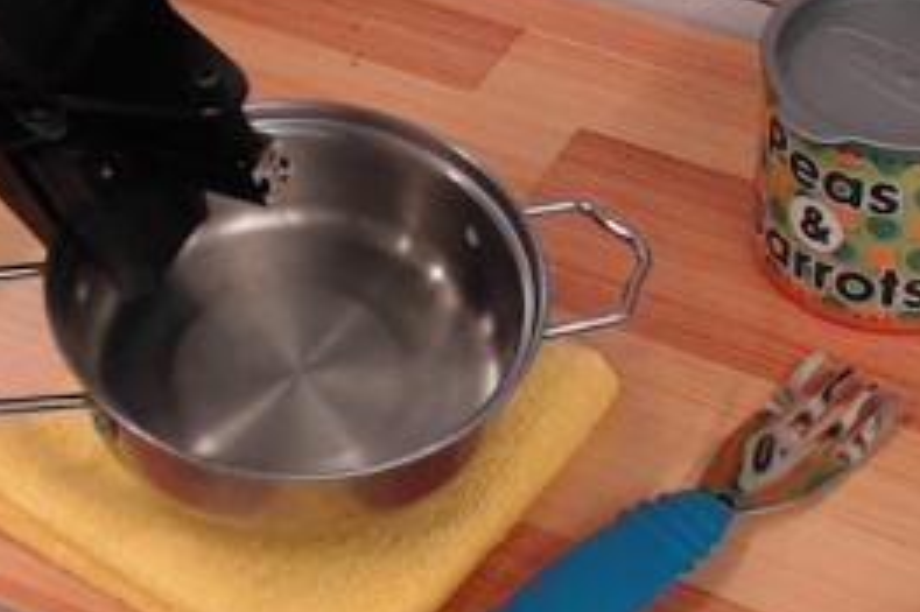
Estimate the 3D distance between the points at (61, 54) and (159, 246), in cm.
5.9
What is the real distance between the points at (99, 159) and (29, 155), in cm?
2.9
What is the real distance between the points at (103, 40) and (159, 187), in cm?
4.7
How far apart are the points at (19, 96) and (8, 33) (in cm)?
1.8
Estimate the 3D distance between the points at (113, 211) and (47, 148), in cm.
1.8
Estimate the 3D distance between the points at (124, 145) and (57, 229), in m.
0.039
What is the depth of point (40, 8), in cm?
39.0
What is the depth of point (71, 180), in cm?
41.5
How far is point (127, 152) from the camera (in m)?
0.414
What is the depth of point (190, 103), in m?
0.386
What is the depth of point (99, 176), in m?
0.410
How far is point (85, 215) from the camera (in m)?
0.426
